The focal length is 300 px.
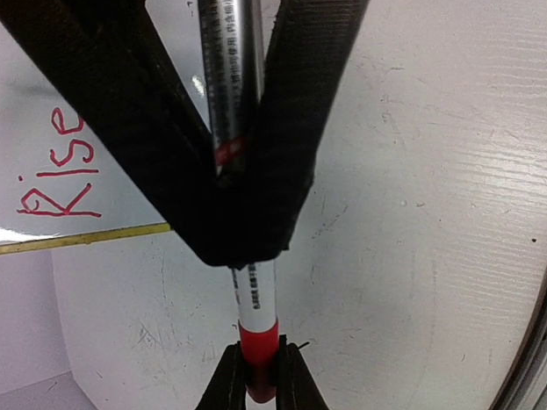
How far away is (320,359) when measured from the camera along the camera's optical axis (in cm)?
19.4

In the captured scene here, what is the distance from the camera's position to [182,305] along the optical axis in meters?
0.267

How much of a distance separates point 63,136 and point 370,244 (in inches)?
7.98

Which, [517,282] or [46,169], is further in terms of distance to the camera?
[46,169]

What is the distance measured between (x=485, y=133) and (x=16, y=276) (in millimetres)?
777

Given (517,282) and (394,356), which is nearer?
(517,282)

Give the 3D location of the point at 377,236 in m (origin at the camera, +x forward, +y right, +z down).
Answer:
(0.170, 0.062, 0.019)

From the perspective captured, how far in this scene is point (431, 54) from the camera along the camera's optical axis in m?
0.143

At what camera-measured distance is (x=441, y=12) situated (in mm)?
135

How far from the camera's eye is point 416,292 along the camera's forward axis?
159mm

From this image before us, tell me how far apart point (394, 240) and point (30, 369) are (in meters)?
0.847

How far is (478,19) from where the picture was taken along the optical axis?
0.124 m

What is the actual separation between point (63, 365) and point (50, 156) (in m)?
0.751

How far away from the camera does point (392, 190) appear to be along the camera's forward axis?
164 millimetres

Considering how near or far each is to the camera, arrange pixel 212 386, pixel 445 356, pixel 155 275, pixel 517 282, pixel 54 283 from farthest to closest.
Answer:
pixel 54 283, pixel 155 275, pixel 445 356, pixel 517 282, pixel 212 386

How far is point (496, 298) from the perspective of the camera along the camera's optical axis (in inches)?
5.22

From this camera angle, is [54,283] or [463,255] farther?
[54,283]

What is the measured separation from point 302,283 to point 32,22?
0.646 ft

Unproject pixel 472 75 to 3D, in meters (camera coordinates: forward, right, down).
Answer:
(0.132, 0.113, -0.072)

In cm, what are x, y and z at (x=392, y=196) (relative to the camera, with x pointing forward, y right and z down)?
(16.4, 6.9, -0.5)

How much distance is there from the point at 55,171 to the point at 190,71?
0.111m

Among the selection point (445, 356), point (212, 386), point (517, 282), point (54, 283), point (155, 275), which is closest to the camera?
point (212, 386)

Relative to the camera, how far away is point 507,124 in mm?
125
